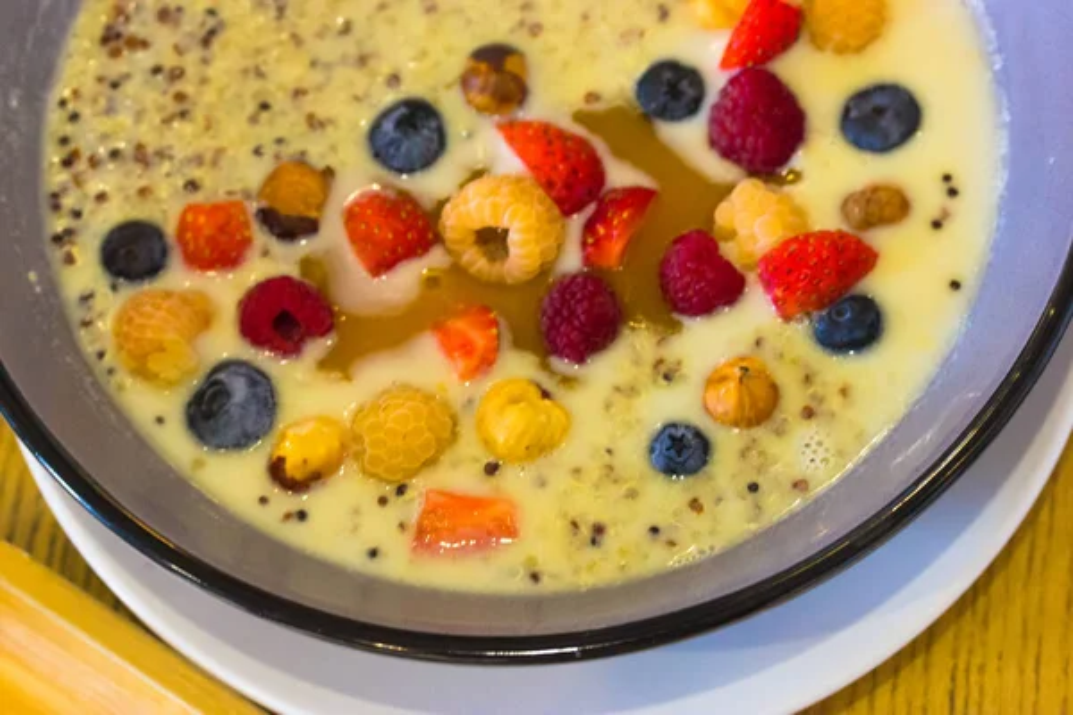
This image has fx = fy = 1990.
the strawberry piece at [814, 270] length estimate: 1.9 cm
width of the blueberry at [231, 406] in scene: 1.5 cm
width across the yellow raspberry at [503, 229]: 2.0 cm
